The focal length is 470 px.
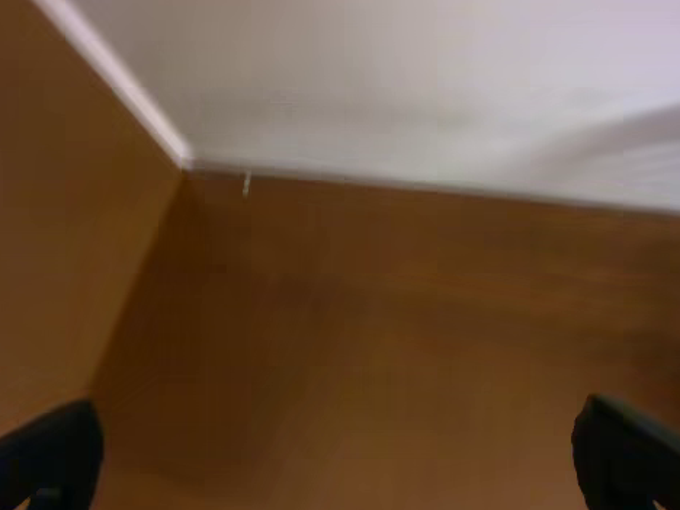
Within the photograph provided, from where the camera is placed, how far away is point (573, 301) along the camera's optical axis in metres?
0.511

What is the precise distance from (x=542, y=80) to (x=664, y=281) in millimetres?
263

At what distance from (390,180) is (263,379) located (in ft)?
0.977

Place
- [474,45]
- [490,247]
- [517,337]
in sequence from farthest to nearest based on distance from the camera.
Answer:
[490,247] > [517,337] > [474,45]

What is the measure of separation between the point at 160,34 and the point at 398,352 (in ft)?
1.398

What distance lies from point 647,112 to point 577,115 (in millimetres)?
57

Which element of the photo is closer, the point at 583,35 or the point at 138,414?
the point at 583,35

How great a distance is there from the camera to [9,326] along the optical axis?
0.493 meters

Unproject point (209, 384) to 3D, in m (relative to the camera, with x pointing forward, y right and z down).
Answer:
(0.556, -0.153, 0.152)

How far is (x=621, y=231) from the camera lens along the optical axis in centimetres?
53.3

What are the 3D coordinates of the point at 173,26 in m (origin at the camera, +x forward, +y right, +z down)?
(0.481, -0.170, -0.232)

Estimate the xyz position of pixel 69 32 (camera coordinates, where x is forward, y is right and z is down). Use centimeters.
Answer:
(50.6, -29.1, -23.9)

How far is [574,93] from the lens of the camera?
42.1 cm

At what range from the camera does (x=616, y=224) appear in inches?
21.15

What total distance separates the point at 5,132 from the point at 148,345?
282 mm

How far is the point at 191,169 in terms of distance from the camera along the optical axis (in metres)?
0.701

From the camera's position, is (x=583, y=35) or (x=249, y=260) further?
(x=249, y=260)

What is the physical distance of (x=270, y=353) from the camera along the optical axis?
556mm

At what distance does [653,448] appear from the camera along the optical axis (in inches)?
2.78

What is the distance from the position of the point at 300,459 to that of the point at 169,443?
0.512ft

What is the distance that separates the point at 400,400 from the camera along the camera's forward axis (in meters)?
0.505

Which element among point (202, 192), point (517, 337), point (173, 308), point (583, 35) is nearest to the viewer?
point (583, 35)

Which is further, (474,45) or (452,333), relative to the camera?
(452,333)
